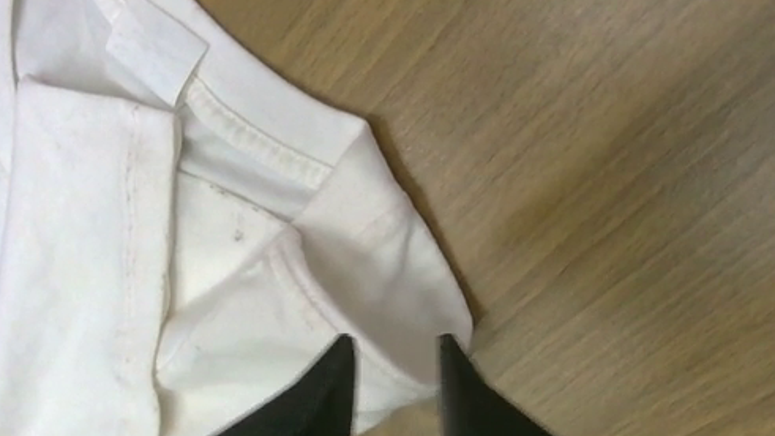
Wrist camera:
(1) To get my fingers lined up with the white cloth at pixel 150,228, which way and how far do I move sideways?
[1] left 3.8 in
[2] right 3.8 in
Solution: [1] left 3.8 in
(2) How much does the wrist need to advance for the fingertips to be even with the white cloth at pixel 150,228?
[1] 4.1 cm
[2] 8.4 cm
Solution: [2] 8.4 cm
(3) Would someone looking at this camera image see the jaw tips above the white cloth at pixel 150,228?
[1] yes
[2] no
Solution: [2] no
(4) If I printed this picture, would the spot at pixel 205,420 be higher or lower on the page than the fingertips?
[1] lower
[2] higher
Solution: [1] lower
